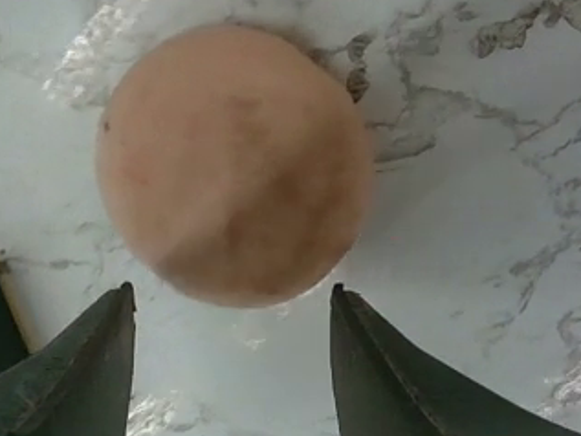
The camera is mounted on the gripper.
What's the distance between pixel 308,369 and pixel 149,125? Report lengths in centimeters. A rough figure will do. 7 cm.
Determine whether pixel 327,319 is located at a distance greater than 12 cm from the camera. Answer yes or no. Yes.
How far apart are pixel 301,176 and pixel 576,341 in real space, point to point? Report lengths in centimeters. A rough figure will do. 7 cm.
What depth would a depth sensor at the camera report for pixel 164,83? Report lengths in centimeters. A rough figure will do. 14 cm.
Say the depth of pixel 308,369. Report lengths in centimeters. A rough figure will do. 17 cm.
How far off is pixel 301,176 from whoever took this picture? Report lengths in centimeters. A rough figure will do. 14 cm.
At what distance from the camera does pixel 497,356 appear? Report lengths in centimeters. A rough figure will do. 16 cm.
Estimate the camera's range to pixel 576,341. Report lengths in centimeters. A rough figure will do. 16 cm.
